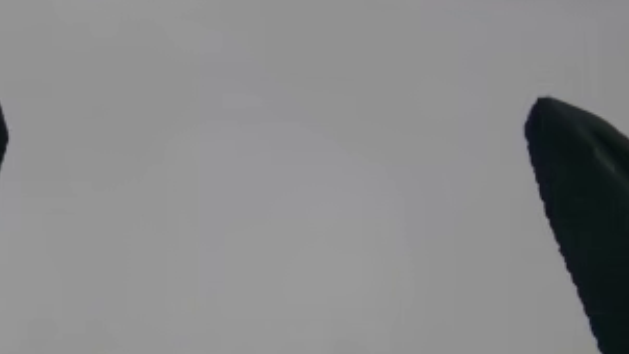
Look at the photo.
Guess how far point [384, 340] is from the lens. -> Roughly 261 mm
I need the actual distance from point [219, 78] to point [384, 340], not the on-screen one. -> Roughly 164 mm
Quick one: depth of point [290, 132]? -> Roughly 331 mm
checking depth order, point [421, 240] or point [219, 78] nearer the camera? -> Point [421, 240]
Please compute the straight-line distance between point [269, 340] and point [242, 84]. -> Roughly 148 mm
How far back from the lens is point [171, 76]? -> Roughly 349 mm
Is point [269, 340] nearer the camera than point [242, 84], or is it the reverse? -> Point [269, 340]
